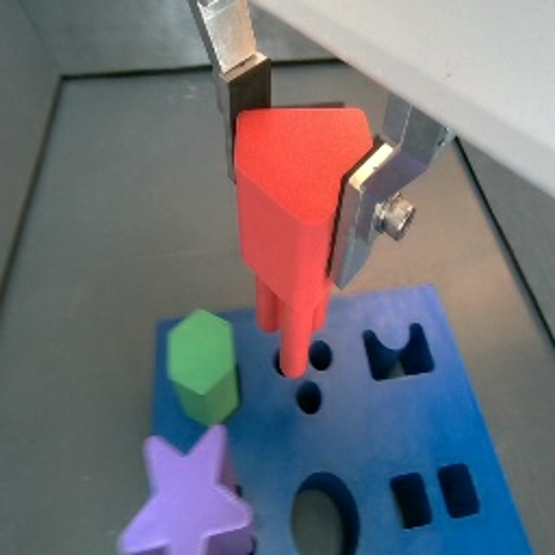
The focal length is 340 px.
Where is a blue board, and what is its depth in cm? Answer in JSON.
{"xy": [391, 426], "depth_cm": 23.3}
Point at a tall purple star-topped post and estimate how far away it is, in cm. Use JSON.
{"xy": [194, 508], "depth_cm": 11.7}
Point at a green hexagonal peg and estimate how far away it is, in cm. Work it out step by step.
Position in the image: (200, 354)
Edges: (170, 371), (235, 363)
Size in pixels = √((235 − 170)² + (371 − 363)²) = 65 px
True size ≈ 3.6 cm
Distance = focal length × true size ÷ size in pixels = 340 × 3.6 ÷ 65 = 18.8 cm
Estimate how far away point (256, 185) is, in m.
0.13
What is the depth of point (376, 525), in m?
0.21
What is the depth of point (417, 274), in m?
0.35
